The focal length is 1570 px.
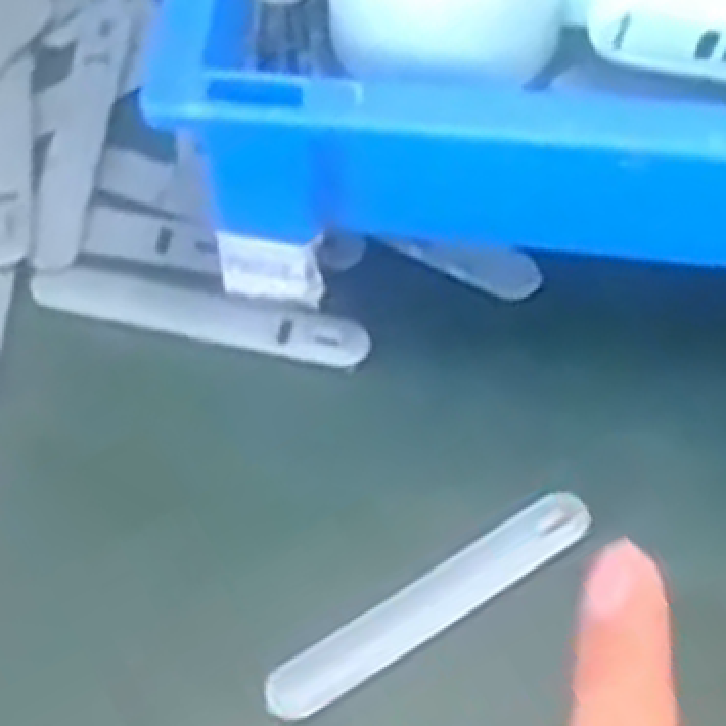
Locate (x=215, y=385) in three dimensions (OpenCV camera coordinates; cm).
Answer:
(-3.9, 0.6, 41.9)

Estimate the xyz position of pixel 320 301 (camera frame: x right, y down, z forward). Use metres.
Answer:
(-0.012, -0.016, 0.432)

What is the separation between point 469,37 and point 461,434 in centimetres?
10.0

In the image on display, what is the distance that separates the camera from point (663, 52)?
0.384 meters

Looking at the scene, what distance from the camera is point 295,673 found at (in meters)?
0.378

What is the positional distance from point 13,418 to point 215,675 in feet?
0.300

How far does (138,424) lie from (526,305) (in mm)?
111

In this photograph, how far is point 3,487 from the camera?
0.405 metres

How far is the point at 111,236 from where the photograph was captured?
1.453 feet

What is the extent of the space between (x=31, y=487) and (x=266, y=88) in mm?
120

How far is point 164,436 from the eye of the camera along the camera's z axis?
412 millimetres

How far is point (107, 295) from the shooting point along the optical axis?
43.2 centimetres

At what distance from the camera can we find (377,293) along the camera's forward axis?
0.437 m

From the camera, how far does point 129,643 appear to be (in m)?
0.384

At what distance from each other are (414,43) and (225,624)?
14.7 cm

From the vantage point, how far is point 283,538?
398 millimetres

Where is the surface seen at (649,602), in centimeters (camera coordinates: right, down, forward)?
(5.2, 4.4, 28.9)
